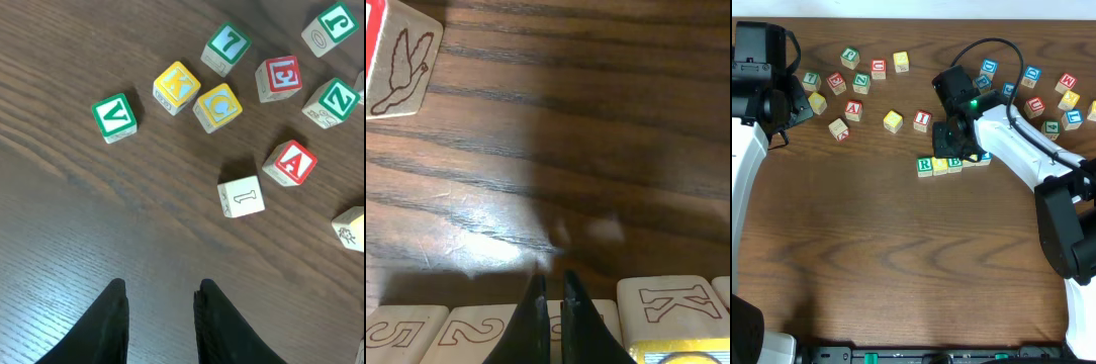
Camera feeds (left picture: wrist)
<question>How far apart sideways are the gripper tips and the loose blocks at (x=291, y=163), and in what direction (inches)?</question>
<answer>4.5 inches right, more or less.</answer>
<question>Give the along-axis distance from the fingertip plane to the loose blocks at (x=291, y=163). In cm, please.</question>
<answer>19.0 centimetres.</answer>
